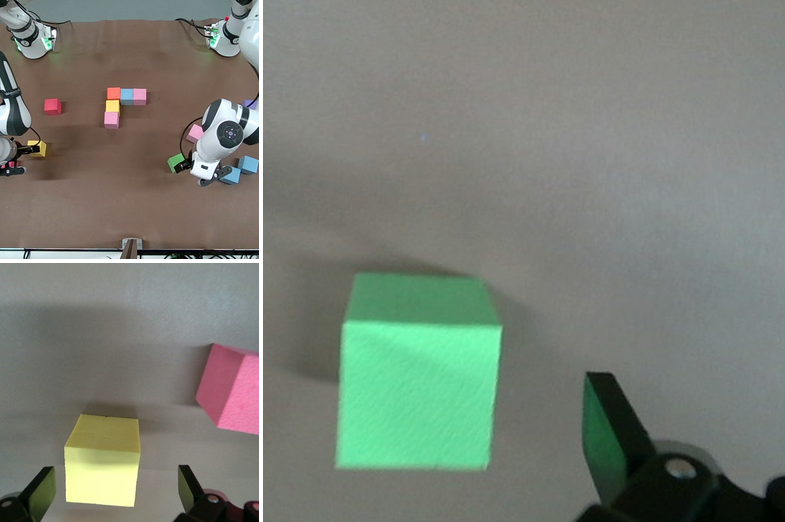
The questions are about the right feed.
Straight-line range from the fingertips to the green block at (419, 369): 55 millimeters.
